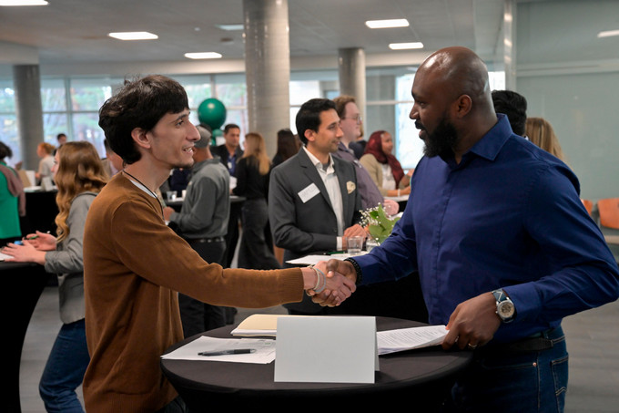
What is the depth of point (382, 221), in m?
3.615
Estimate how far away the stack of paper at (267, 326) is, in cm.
198.2
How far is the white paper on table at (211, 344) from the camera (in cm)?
178.0
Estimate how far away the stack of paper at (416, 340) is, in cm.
173.6
